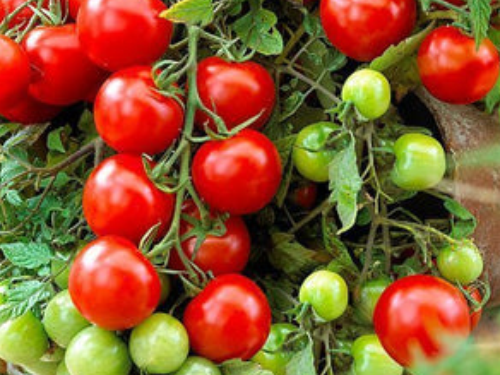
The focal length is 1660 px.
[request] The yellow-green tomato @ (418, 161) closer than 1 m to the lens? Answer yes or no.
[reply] Yes
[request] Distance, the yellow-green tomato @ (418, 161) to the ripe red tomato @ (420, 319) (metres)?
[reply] The distance of the yellow-green tomato @ (418, 161) from the ripe red tomato @ (420, 319) is about 0.072 m.
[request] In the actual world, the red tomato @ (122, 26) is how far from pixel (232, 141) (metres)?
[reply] The straight-line distance between the red tomato @ (122, 26) and pixel (232, 141) is 0.071 m.
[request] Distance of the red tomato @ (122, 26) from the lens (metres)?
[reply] From the look of it, the red tomato @ (122, 26) is 0.745 m from the camera.
